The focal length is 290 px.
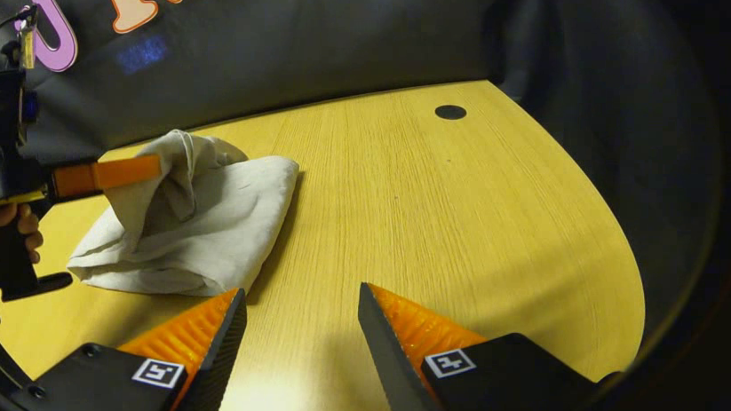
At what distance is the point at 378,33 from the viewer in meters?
0.465

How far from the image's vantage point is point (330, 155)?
0.429 m

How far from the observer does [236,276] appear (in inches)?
9.46

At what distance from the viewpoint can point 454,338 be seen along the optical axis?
10.3 cm

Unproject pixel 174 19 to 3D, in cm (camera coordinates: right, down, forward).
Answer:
(-37.1, -43.7, 36.7)

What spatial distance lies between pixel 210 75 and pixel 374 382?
0.670 meters

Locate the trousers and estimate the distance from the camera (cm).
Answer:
(203, 230), 29.2 cm

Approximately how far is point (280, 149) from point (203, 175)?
155 millimetres

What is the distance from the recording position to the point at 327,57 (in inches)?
19.70

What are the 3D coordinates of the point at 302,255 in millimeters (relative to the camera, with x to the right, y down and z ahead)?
(-65, 61, 293)

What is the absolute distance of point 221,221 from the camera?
0.298 meters

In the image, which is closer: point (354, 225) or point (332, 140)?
point (354, 225)

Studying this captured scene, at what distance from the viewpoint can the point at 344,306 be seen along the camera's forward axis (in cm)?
24.2

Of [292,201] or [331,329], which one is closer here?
[331,329]

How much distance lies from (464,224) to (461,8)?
1.603ft

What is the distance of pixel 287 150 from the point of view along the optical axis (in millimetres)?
462

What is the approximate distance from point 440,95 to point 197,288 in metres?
0.564

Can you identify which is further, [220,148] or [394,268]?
[220,148]
